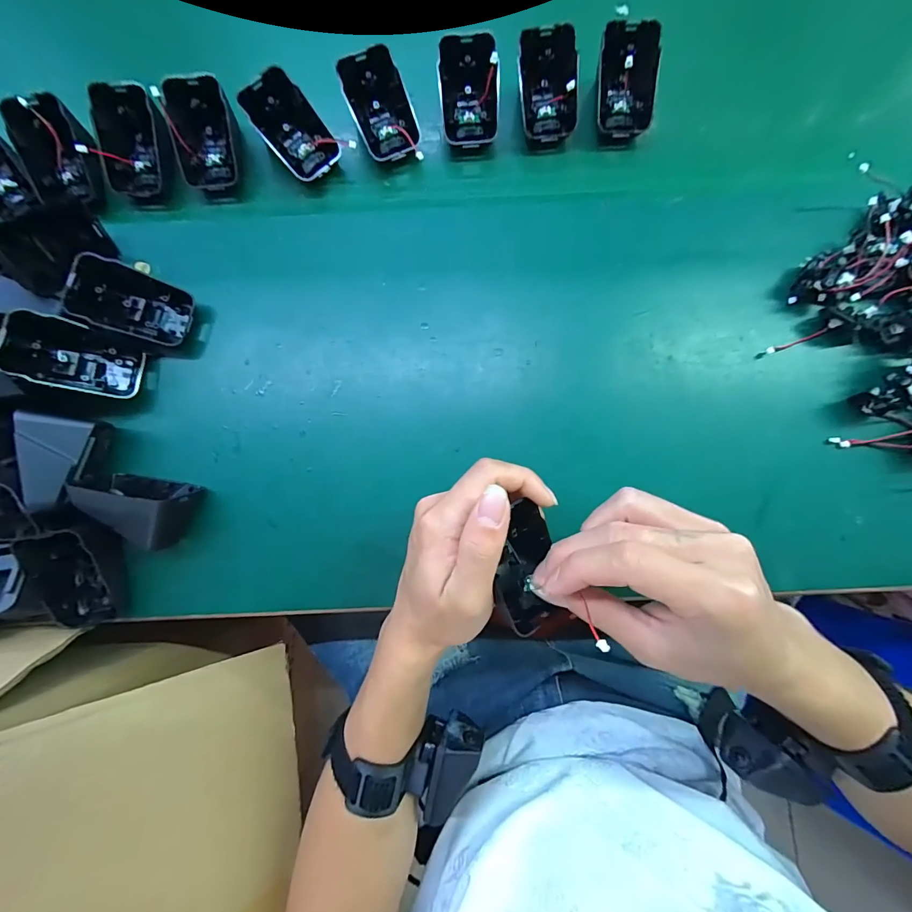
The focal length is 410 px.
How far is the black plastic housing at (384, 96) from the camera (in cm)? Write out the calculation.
Endpoints: (359, 53), (401, 160)
Actual size: about 8.7 cm
Size in the image = sqrt((401 - 359)^2 + (160 - 53)^2) = 115 px
Distance from the camera = focal length * actual size / size in the image = 410 * 8.7 / 115 = 31.0 cm
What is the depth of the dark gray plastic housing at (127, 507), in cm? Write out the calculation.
Endpoints: (66, 489), (198, 510)
Actual size: about 8.9 cm
Size in the image = sqrt((198 - 66)^2 + (510 - 489)^2) = 134 px
Distance from the camera = focal length * actual size / size in the image = 410 * 8.9 / 134 = 27.2 cm
